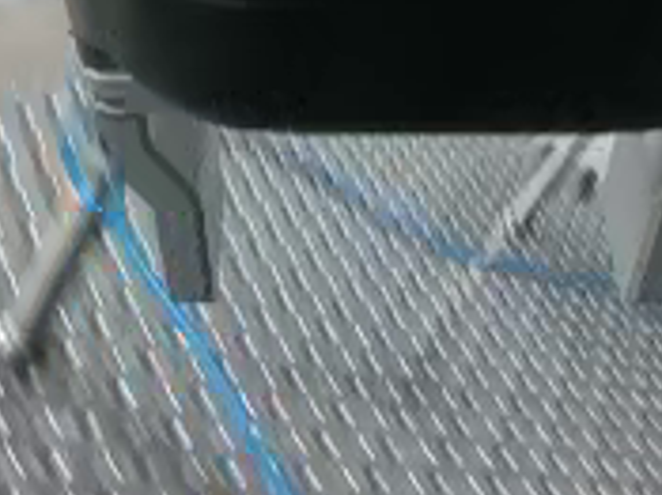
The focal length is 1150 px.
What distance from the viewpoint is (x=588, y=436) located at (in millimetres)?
474

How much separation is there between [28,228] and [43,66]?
0.377ft

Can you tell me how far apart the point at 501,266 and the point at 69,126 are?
0.726 ft

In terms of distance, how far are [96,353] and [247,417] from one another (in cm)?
5.2

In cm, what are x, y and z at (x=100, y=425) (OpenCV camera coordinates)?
(-6.6, 5.1, 33.1)

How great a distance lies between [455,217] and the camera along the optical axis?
574 millimetres

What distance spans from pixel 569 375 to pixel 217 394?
0.198m

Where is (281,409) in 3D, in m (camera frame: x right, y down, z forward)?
(-0.016, 0.054, 0.380)

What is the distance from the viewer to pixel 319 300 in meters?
0.447

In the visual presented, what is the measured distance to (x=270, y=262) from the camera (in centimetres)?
44.9

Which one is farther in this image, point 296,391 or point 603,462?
point 603,462

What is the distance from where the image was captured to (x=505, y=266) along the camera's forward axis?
0.559 m

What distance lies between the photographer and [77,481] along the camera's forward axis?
310mm

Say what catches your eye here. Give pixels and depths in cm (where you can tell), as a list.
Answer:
- cable (221, 391)
- upright post (47, 281): 32.2 cm

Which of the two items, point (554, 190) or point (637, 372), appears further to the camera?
point (554, 190)

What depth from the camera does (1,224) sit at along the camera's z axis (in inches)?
14.91

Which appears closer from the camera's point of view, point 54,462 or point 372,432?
point 54,462

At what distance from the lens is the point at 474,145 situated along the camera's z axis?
66.9 centimetres
